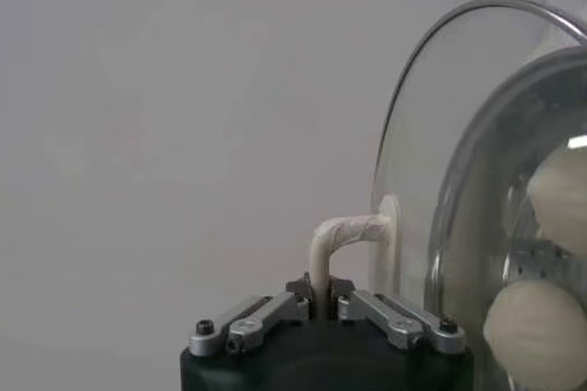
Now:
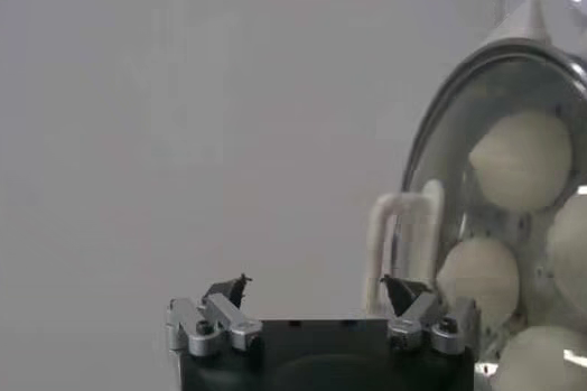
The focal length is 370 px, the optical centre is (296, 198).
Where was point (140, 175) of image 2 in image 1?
[146, 195]
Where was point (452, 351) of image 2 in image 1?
on the gripper
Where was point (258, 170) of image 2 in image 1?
[271, 187]
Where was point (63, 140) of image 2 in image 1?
[65, 160]
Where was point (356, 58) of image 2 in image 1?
[377, 61]
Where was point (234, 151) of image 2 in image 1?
[246, 167]
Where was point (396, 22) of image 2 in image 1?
[420, 19]
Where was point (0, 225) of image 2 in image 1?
[3, 252]
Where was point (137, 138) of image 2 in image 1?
[142, 156]
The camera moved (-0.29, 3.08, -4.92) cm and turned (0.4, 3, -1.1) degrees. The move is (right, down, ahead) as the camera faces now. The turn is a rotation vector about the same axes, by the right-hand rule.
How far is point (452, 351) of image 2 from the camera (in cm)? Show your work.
Same point in image 1: it moves with the camera, so can't triangulate
Depth by eye ≈ 14.5 cm
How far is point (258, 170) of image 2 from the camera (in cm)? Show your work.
Same point in image 1: (271, 187)
Lens distortion: small
With the camera's turn undone = (271, 187) rotated by (-0.4, -3, 1.1) degrees = (252, 189)
Parallax in y = 189 − 170 = 19 px
Pixels from centre = 189 − 198 = -9 px
Depth = (focal length × move down − pixels from centre × move ahead) / parallax = (370 × 3.08 − (-9) × (-4.92)) / 19 = (1139.6 − 44.28) / 19 = 1095.32 / 19 = 57.6 cm
